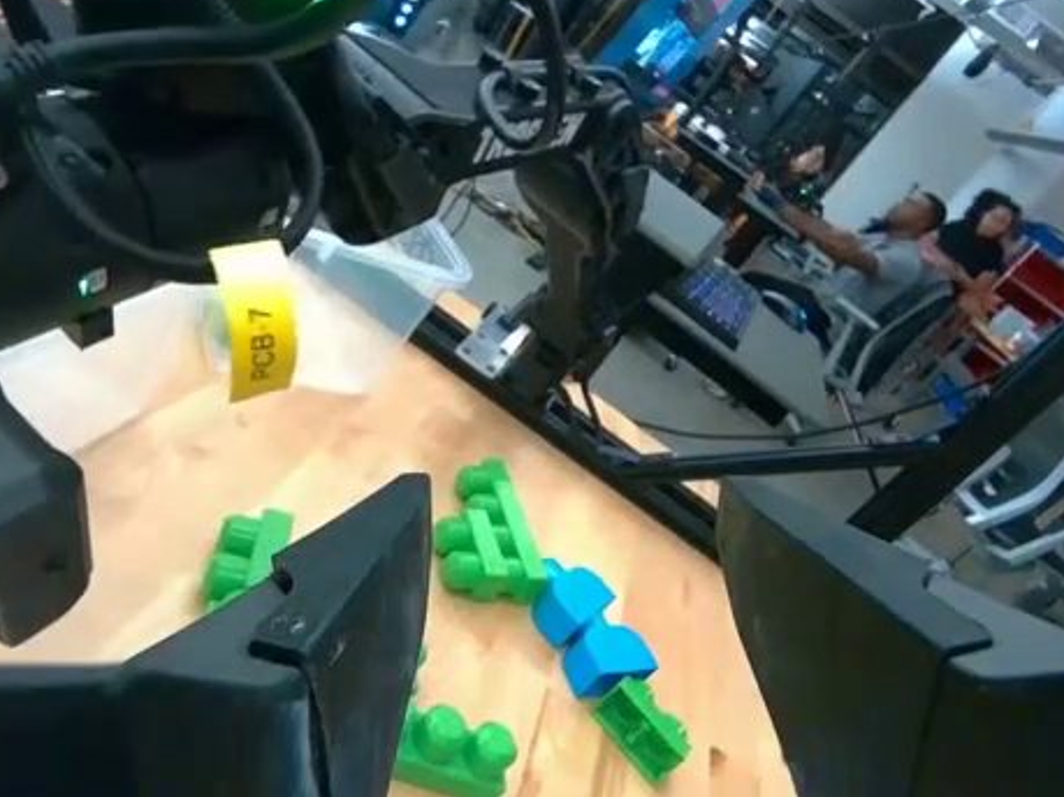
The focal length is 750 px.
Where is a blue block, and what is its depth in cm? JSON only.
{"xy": [576, 598], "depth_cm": 57.4}
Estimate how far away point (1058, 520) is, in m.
3.30
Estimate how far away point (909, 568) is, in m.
0.07
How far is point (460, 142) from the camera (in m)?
0.31
